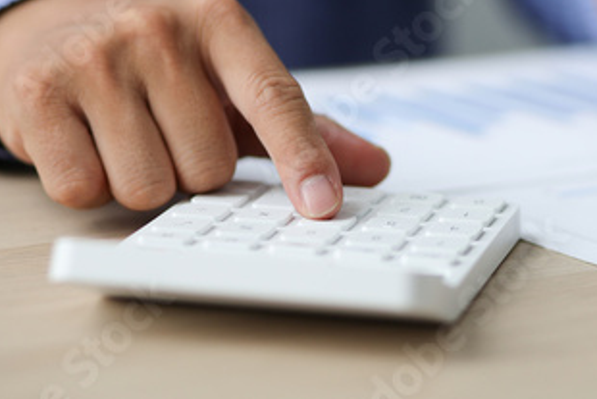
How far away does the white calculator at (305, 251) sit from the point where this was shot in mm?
469 millimeters
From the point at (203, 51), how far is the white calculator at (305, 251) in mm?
107 millimeters
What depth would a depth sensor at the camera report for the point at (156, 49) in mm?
537 millimeters
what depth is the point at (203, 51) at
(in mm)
543 millimeters
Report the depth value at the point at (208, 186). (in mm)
531 millimeters
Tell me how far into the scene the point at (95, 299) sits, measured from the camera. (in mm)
468 millimeters
